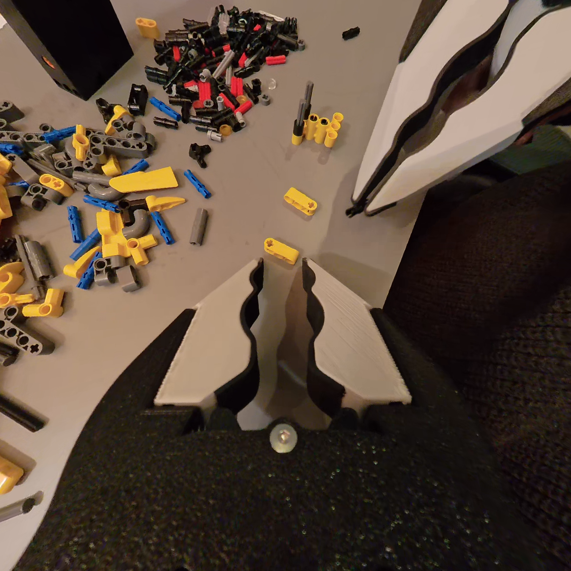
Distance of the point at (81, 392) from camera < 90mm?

nope

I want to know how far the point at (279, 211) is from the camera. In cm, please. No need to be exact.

about 17cm

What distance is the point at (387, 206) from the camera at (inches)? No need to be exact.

about 5in

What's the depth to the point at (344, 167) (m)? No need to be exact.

about 0.18m

